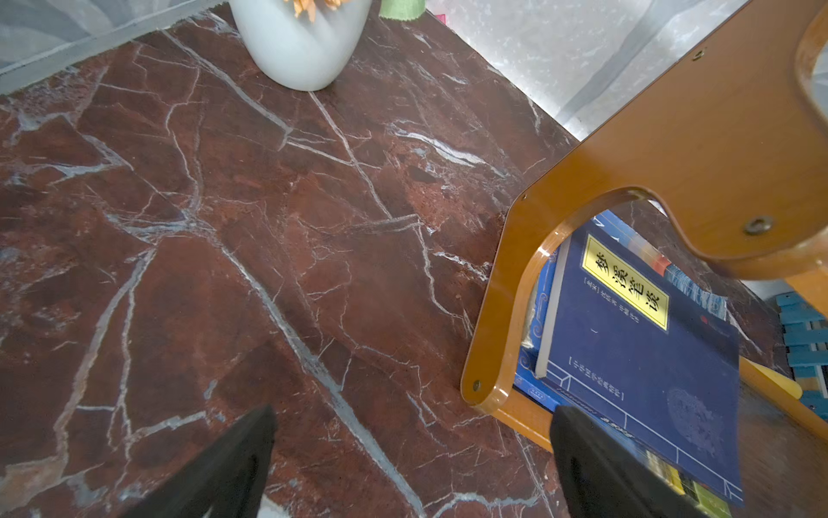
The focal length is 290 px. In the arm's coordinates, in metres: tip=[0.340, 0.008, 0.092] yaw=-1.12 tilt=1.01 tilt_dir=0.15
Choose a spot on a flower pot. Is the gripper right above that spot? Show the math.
Flower pot: pixel (300, 52)
Where the gripper would land: (351, 420)
Error right in the image ≈ -0.066 m
Error up in the image ≈ 0.208 m
Image right, in the arm's axes = (cos(yaw), sin(yaw)) = (cos(-1.12), sin(-1.12)) = (0.436, -0.900)
Image up, in the arm's axes = (-sin(yaw), cos(yaw)) = (0.900, 0.436)
Move = error right × image right + error up × image up = -0.066 × (0.436, -0.900) + 0.208 × (0.900, 0.436) = (0.158, 0.150) m
Goal = tip + move = (0.340, 0.008) + (0.158, 0.150) = (0.498, 0.158) m
Length of the move = √(0.158² + 0.150²) = 0.218 m
Lined up (within 0.02 m)? 0.218 ≥ 0.02, so no
